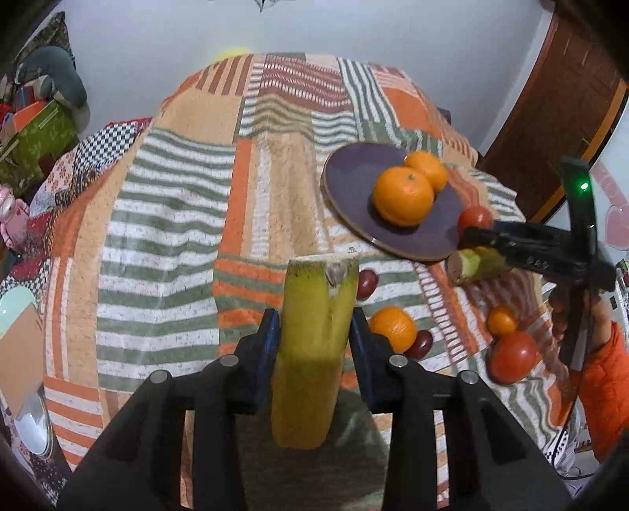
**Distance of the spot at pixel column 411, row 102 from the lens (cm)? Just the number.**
46.1

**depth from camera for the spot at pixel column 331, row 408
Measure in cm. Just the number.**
10.2

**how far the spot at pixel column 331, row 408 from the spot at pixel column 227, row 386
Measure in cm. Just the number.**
6.2

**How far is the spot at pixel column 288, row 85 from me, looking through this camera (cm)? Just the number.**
34.7

